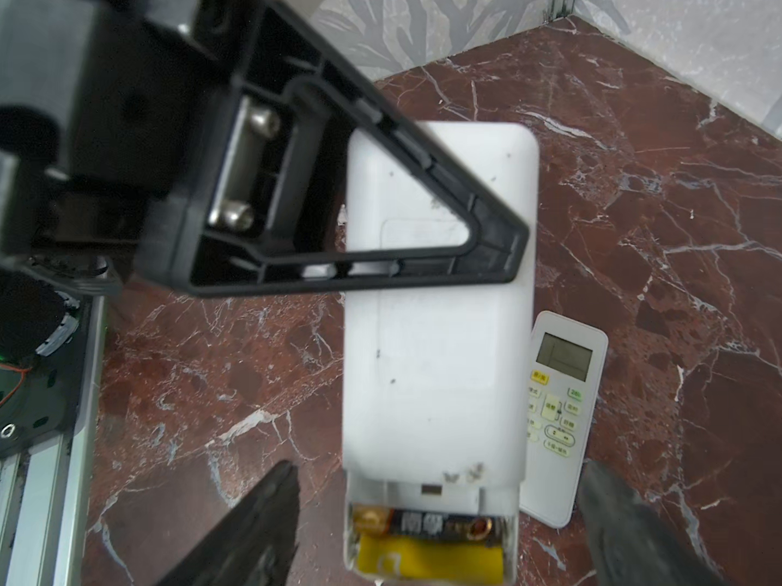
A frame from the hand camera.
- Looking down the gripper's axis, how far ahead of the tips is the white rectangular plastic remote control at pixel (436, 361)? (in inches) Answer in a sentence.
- In the gripper's forward direction, the gap from the tips to the white rectangular plastic remote control at pixel (436, 361) measures 0.7 inches.
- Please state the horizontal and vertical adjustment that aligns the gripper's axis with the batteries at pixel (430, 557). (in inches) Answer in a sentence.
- The planar move that aligns the end effector with the batteries at pixel (430, 557) is 0.0 inches left and 0.9 inches down.
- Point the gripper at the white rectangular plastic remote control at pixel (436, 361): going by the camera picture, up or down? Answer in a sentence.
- Per the wrist feed, pointing the jaws at the white rectangular plastic remote control at pixel (436, 361) needs a move up.
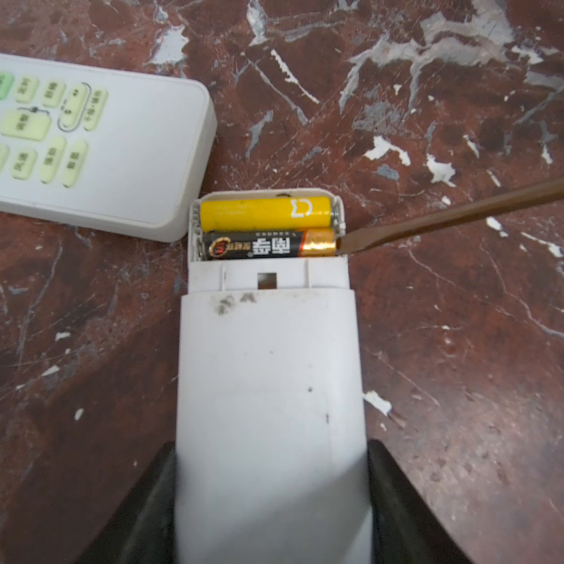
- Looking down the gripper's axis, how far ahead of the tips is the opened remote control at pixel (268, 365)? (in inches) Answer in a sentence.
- In the gripper's forward direction, the gap from the tips to the opened remote control at pixel (268, 365) measures 0.3 inches.
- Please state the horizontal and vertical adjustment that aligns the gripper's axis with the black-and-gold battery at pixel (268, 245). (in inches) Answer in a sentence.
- The planar move that aligns the end effector with the black-and-gold battery at pixel (268, 245) is 0.1 inches left and 2.1 inches up.
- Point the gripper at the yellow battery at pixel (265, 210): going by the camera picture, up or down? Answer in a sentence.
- Per the wrist feed, pointing the jaws at the yellow battery at pixel (265, 210) needs a move up.
